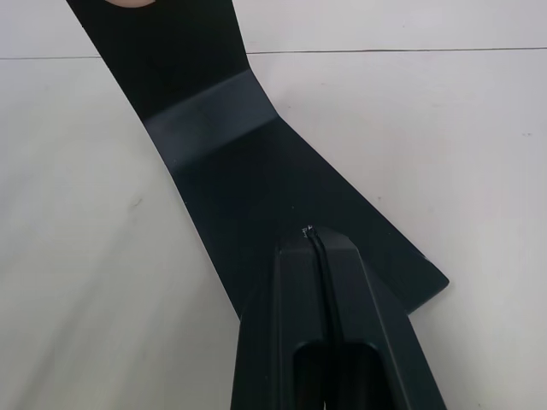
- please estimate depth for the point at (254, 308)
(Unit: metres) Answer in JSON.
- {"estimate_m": 0.064}
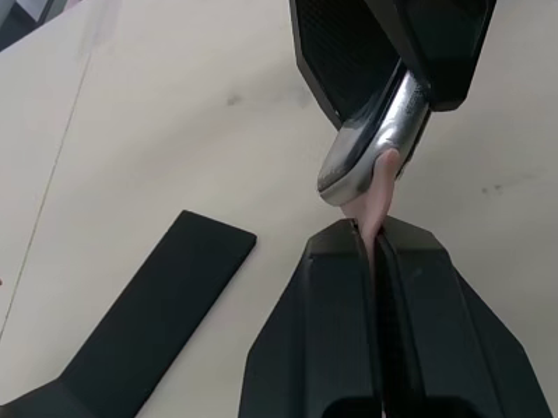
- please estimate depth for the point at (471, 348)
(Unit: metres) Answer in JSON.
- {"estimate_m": 0.064}
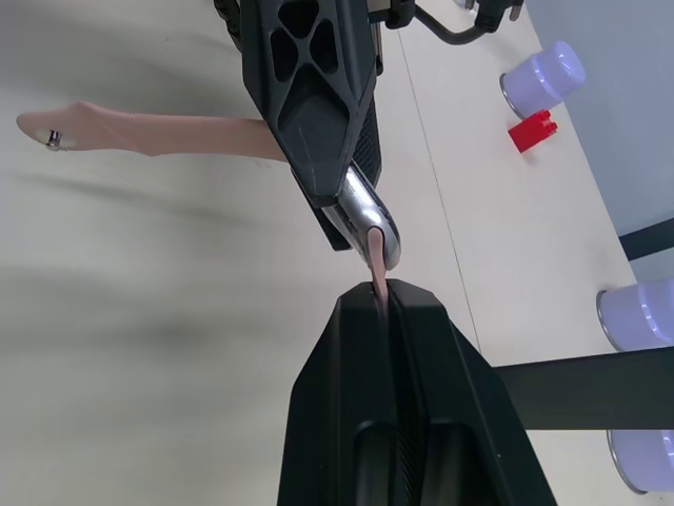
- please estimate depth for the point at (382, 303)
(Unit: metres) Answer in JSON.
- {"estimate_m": 0.080}
